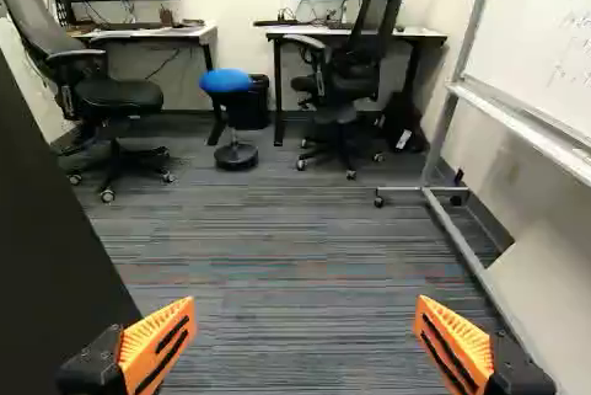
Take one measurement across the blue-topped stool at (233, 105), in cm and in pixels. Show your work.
Physical span: about 61.1 cm
Opposite edges: (233, 69), (233, 169)
Span in the image = 169 - 69 = 100 px
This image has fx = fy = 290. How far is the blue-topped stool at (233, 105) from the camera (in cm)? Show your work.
Distance from the camera = focal length * physical span / span in the image = 290 * 61.1 / 100 = 177.2 cm
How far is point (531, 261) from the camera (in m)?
1.08
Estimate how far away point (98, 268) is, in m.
0.65
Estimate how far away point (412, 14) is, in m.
2.33
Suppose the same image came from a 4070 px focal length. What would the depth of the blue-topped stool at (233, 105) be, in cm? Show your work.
Distance from the camera = focal length * physical span / span in the image = 4070 * 61.1 / 100 = 2486.8 cm
